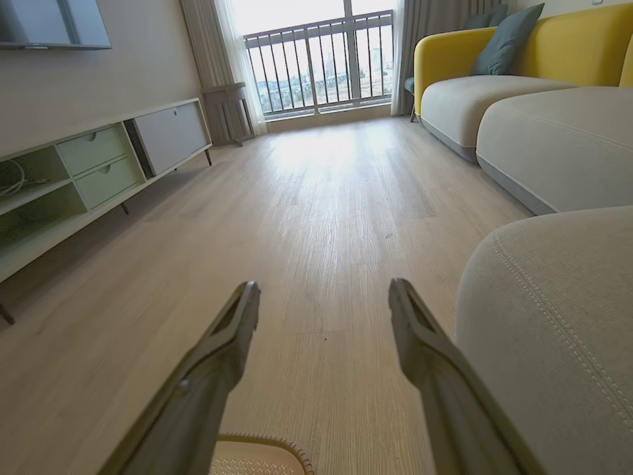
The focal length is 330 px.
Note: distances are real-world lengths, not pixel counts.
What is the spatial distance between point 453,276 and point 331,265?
1.205 ft

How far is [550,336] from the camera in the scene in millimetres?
300

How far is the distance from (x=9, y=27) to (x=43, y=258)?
1.015 m

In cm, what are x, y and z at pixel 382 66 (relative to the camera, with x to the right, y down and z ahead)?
(67.0, -173.9, 329.0)

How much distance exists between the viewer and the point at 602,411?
0.762ft

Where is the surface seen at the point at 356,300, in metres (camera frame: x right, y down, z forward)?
(0.109, 0.172, 0.888)

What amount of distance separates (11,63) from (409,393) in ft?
6.675

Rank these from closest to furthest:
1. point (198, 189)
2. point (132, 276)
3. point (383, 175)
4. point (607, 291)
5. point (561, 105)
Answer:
1. point (607, 291)
2. point (561, 105)
3. point (132, 276)
4. point (383, 175)
5. point (198, 189)

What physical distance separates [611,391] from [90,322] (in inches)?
47.61

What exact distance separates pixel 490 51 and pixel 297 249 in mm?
2015

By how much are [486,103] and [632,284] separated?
1.461 meters

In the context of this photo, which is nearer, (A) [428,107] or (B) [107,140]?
(B) [107,140]

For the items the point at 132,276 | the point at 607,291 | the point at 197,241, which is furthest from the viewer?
the point at 197,241

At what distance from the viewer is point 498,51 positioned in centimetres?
201.0

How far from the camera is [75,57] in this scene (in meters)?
1.748

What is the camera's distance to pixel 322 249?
1.162 meters

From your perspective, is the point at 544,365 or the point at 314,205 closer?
the point at 544,365

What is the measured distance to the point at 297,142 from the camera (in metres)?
2.846

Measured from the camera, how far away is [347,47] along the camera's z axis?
320.5 centimetres

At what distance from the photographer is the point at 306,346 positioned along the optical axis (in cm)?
77.2

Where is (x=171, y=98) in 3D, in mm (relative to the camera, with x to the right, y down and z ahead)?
(-1181, -1130, 2642)

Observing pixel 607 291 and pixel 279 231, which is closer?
pixel 607 291

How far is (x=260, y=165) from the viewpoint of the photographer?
7.615 ft
